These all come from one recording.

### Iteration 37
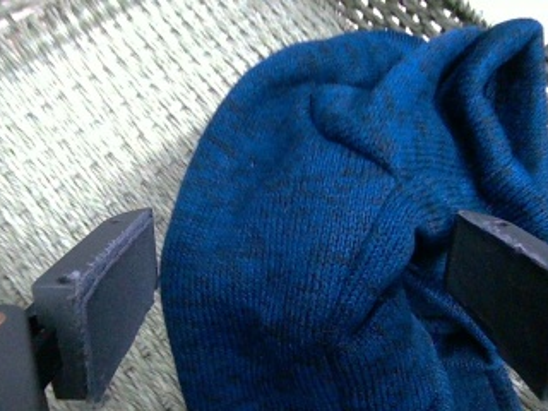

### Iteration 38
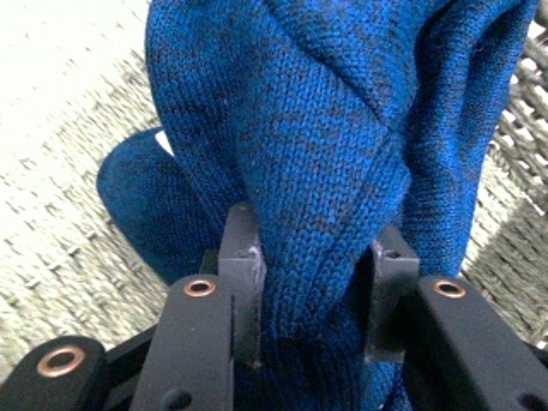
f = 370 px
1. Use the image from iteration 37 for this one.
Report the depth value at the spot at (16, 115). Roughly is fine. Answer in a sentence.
The z-distance from the camera to the spot at (16, 115) is 0.22 metres.
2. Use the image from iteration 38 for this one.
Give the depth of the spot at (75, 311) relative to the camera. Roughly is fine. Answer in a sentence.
From where the picture was taken, the spot at (75, 311) is about 0.17 metres away.
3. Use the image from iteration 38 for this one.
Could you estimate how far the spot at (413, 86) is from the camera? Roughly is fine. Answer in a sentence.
The z-distance from the camera to the spot at (413, 86) is 0.09 metres.
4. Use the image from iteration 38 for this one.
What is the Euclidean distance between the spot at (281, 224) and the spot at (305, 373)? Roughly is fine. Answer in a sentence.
The real-world distance between the spot at (281, 224) and the spot at (305, 373) is approximately 0.03 metres.
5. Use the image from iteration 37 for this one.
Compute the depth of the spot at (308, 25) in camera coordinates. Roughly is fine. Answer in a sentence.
The spot at (308, 25) sits 0.25 metres from the camera.
